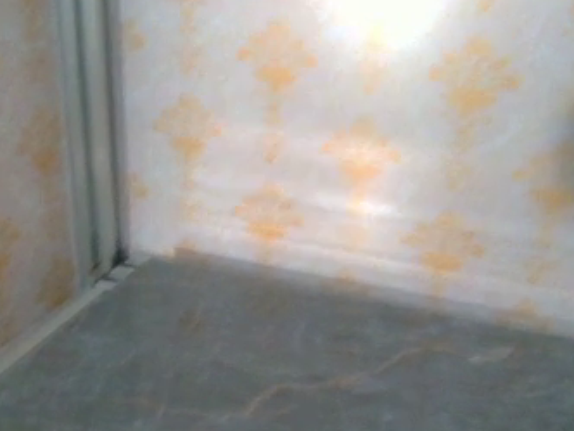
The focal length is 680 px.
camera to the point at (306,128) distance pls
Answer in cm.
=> 53.1 cm.
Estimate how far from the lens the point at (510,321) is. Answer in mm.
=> 518 mm.
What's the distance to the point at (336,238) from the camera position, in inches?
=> 21.7 in.
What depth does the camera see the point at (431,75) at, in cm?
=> 49.0 cm.
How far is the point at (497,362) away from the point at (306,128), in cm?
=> 22.3 cm.
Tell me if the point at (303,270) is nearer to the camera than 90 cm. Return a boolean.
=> True
